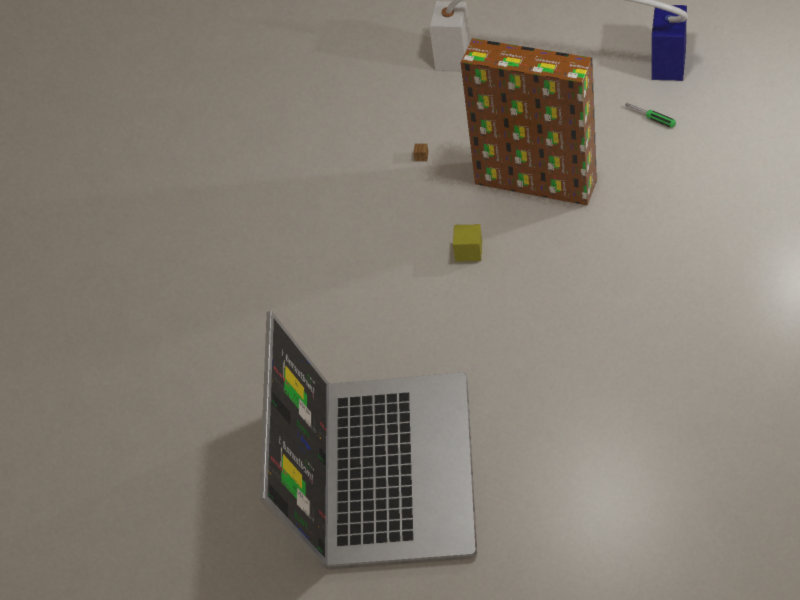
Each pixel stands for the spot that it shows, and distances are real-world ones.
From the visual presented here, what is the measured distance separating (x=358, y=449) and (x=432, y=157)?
0.619 meters

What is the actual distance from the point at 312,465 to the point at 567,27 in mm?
1060

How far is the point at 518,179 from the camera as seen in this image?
2.805 metres

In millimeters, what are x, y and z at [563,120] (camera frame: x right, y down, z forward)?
(259, -285, 2656)

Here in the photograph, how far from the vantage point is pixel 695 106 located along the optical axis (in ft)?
9.548

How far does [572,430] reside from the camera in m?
2.517

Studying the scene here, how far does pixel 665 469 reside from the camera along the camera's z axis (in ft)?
8.055

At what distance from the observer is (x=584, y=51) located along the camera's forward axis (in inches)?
119.24

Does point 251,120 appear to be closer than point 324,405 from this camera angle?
No

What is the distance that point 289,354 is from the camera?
2488mm

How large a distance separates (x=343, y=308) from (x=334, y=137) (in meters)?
0.391

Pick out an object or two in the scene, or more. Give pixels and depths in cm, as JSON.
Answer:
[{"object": "box", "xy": [531, 120], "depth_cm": 268.2}, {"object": "cube", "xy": [420, 152], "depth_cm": 288.7}]

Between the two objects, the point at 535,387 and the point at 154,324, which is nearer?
the point at 535,387

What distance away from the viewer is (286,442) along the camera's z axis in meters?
2.386

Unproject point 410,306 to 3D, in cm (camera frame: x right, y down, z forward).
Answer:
(1.7, 1.0, 270.4)

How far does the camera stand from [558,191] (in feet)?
9.163

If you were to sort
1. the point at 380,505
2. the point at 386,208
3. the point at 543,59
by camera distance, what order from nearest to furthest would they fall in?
the point at 380,505
the point at 543,59
the point at 386,208

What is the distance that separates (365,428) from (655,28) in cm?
89.4
